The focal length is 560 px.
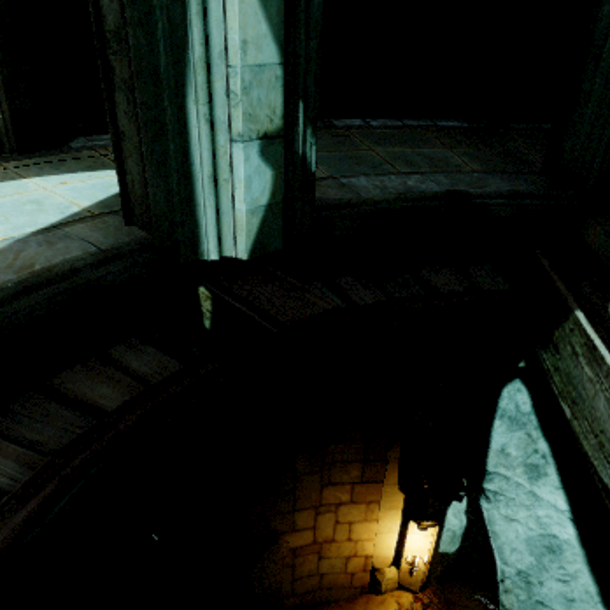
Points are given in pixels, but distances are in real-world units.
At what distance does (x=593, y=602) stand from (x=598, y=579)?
17cm

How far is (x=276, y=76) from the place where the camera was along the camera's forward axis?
349 centimetres

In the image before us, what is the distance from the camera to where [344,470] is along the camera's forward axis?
9618mm

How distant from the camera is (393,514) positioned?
10.2 m

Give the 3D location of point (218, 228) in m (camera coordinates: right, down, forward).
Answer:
(-0.58, -0.47, 3.77)

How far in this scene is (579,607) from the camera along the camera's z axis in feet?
11.5

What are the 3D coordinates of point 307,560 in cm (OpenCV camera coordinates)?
(5, 510, 1058)

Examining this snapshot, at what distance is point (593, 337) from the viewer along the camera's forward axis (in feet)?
11.2

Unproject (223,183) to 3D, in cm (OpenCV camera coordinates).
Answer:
(-52, -74, 367)

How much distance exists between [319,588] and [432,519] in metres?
3.17

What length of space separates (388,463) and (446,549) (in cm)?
389

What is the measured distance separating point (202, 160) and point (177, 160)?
0.15 metres

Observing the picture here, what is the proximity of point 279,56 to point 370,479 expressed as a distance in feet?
26.0

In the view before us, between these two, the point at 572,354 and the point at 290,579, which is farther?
the point at 290,579

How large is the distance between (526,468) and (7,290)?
402 cm

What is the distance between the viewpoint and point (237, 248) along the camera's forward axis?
12.6ft

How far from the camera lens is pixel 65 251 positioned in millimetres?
3735

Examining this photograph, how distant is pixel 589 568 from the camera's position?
12.1ft

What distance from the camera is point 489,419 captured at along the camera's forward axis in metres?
5.31

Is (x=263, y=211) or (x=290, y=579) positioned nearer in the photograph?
(x=263, y=211)
